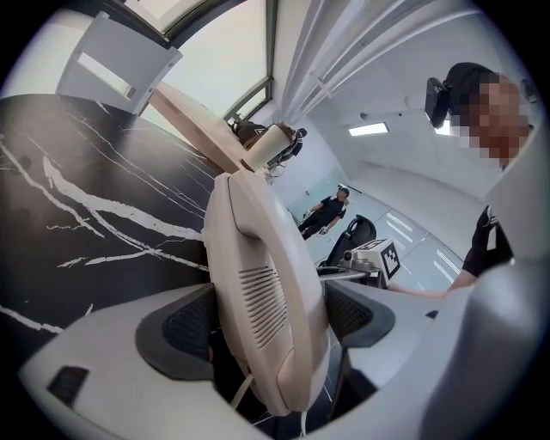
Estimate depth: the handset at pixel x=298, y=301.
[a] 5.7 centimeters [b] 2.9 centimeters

a

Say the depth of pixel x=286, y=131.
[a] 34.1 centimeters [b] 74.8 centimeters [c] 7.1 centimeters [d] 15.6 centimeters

a

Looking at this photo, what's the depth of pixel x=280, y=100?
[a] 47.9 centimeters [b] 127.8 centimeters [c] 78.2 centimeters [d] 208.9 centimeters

d

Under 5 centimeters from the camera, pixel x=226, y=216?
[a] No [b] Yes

a

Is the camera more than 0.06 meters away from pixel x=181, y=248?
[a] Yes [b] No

a

